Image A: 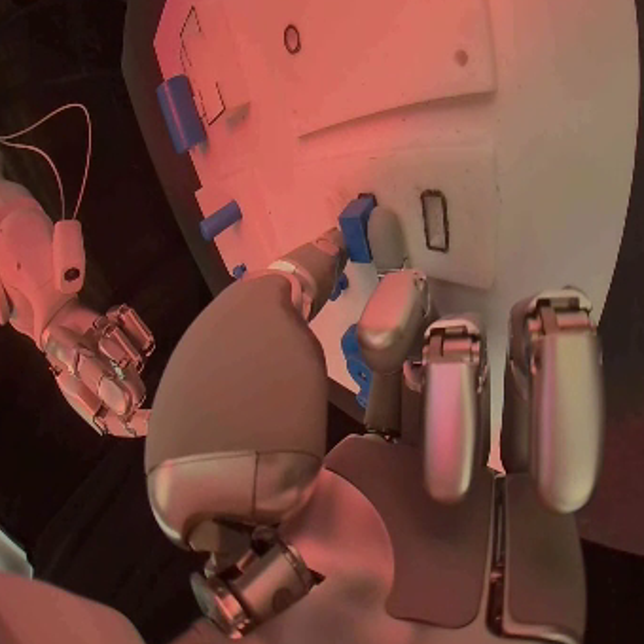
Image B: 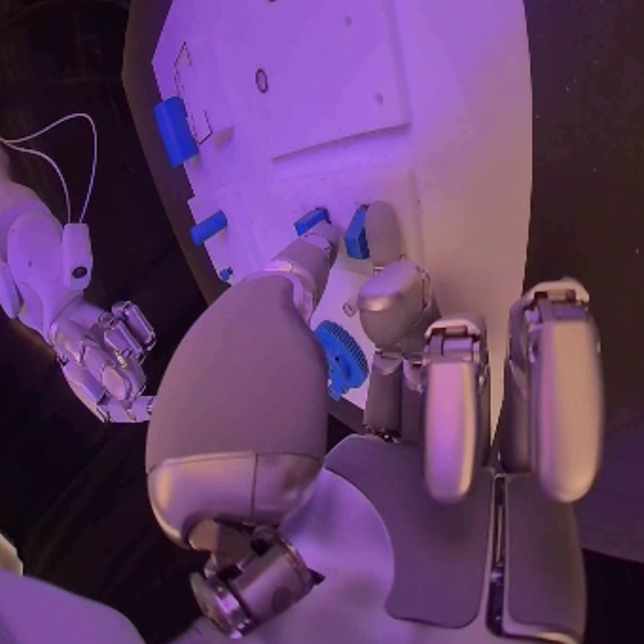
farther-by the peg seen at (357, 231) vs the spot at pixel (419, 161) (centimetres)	2.4
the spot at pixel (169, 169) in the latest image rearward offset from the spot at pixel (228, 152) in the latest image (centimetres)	17.2
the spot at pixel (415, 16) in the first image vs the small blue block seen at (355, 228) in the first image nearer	spot at pixel (415, 16) in the first image
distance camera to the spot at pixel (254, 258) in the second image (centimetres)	26.7
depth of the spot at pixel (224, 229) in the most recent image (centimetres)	27.5
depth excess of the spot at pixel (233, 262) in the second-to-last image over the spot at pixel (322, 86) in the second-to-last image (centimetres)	19.9
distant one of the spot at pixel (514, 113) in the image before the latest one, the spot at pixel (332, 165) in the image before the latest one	spot at pixel (332, 165) in the image before the latest one
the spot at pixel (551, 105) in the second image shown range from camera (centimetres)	5.2
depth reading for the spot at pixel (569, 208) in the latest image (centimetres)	6.5
